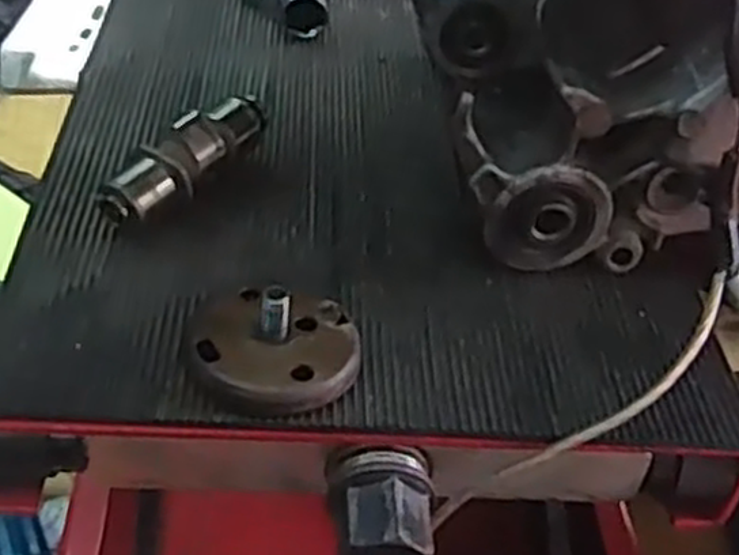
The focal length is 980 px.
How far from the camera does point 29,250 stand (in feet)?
1.033

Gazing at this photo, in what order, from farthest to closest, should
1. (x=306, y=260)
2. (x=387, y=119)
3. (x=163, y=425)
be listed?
(x=387, y=119)
(x=306, y=260)
(x=163, y=425)

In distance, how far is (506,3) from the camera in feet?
1.340

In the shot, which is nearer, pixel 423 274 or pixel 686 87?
pixel 686 87

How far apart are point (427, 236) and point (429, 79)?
0.353ft

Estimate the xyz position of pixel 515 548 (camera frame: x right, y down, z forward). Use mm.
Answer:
(59, 109, 387)

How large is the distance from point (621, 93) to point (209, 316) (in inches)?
5.72

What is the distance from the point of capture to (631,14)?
1.067ft

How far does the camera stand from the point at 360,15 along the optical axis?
1.542 ft

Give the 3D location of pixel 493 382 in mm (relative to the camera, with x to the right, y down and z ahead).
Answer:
(37, 31, 288)

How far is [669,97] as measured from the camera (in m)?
0.295

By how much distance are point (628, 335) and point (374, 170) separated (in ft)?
0.383

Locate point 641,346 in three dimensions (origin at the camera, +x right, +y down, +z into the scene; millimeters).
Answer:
(87, 22, 309)

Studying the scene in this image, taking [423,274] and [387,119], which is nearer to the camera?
[423,274]

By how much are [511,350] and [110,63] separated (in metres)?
0.217

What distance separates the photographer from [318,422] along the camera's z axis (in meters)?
0.271

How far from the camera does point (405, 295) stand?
312mm

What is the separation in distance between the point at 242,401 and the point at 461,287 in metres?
0.089

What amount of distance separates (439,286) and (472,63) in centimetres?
14.1

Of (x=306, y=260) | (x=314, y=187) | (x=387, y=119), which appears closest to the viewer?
(x=306, y=260)

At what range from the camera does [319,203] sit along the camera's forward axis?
35.0 centimetres

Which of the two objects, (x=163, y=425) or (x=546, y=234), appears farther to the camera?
(x=546, y=234)

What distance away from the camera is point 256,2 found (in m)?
0.462
